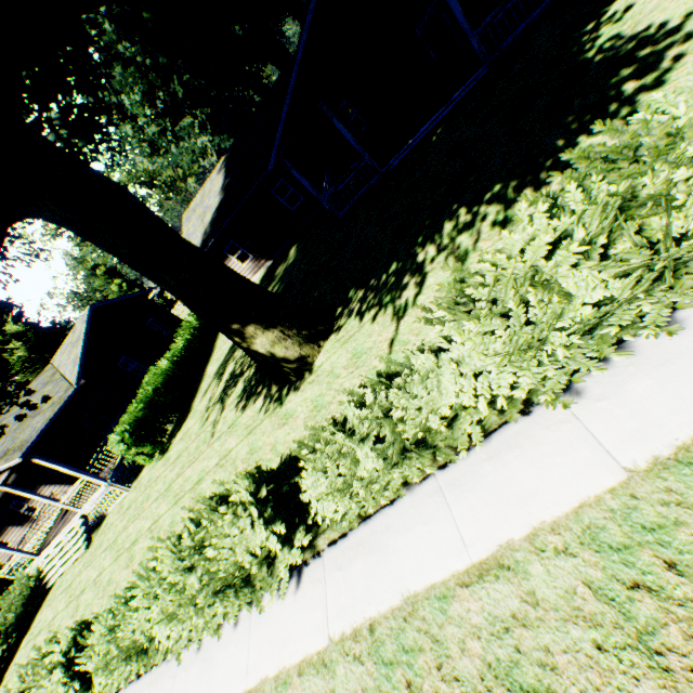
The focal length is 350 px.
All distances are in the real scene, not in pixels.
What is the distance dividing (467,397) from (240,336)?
6218mm

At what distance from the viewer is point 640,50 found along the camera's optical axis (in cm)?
655

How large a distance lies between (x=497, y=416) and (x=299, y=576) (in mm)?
3909

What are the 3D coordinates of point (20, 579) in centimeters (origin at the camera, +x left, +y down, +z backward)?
(1653, 1182, -1755)

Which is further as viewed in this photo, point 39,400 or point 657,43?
point 39,400

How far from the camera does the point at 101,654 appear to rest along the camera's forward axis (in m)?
7.44

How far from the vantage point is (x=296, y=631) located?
4863mm

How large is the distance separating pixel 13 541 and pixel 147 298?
787 inches

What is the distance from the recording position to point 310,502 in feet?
19.3

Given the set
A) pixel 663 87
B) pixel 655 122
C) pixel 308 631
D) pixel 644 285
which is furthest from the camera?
pixel 663 87

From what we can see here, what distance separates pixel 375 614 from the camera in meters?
4.16

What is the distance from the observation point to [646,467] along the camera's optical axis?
3.07 meters

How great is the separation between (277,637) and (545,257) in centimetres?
627

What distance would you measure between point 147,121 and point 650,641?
120 feet

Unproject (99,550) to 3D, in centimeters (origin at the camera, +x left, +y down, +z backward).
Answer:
(1061, 875, -1486)

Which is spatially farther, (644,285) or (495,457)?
(495,457)

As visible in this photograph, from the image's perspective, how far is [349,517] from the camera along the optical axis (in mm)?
5008

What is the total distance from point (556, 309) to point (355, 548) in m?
4.08

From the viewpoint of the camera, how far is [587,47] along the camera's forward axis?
805cm

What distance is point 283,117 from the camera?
41.5ft

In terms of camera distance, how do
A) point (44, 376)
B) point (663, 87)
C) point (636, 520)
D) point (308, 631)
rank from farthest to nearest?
1. point (44, 376)
2. point (663, 87)
3. point (308, 631)
4. point (636, 520)

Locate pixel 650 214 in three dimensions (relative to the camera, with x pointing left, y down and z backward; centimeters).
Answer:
(-314, -136, -358)

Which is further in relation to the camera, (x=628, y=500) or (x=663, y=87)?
(x=663, y=87)
